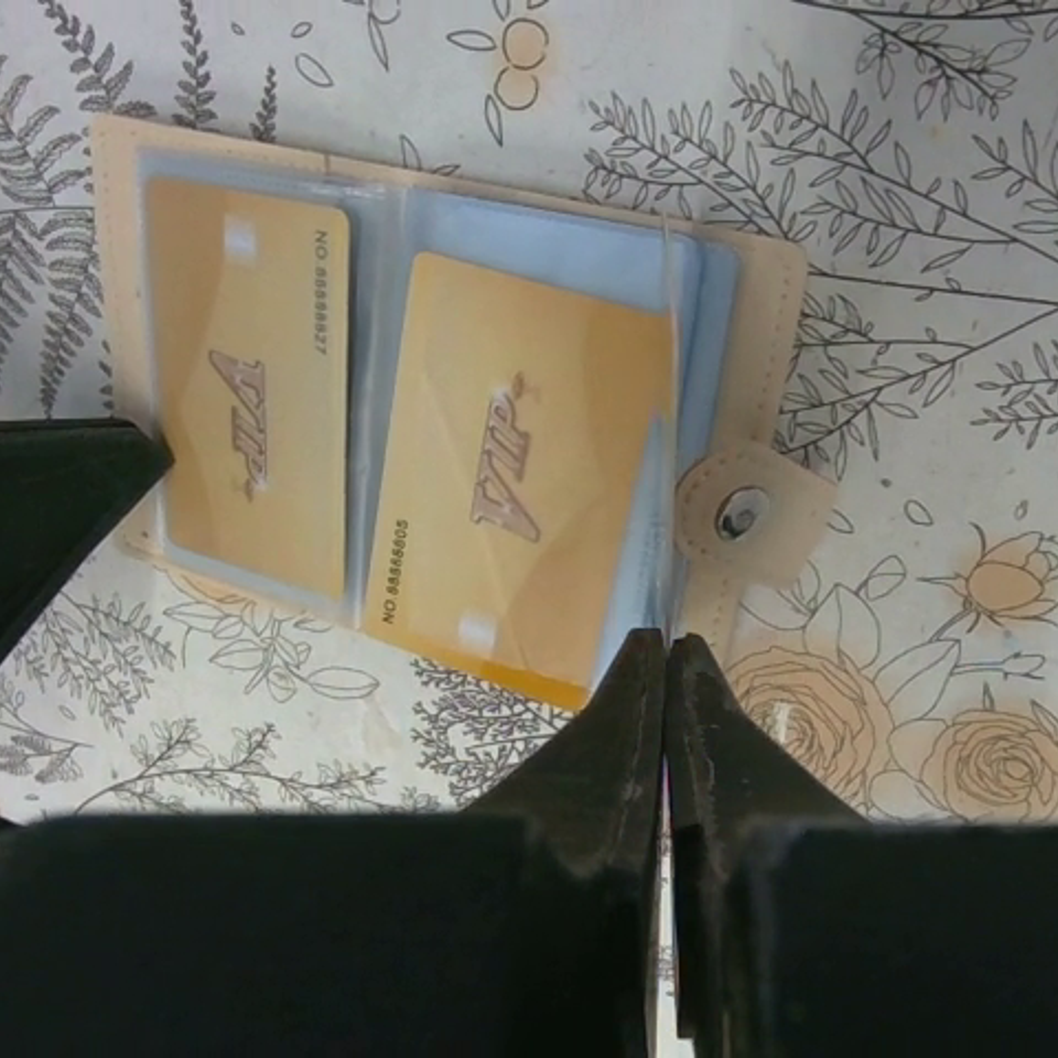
(1) Measure the gold card at <247, 252> for me, longest side. Write numbers in words.
Solution: Nine centimetres
